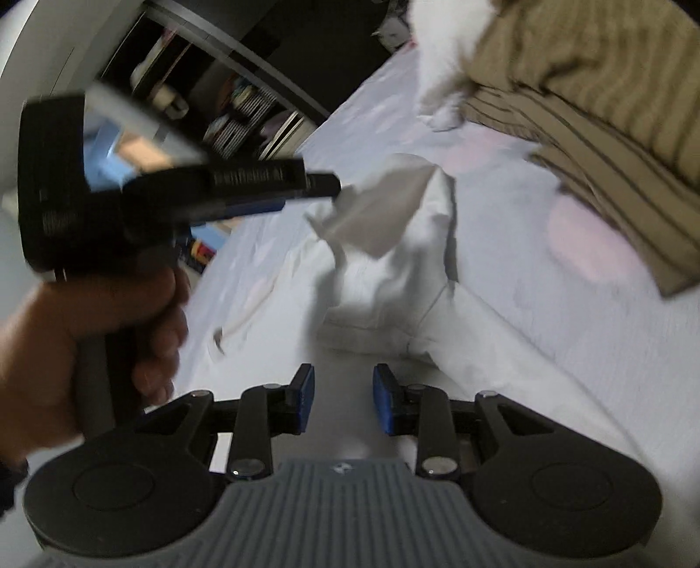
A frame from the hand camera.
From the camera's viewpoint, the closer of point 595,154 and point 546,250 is point 595,154.
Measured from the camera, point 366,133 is 560 mm away.
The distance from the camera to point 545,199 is 155 mm.
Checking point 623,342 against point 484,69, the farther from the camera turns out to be point 484,69.
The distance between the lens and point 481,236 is 184 mm.
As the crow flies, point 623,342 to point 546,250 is 65 mm.
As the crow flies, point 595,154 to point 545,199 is 56 mm.
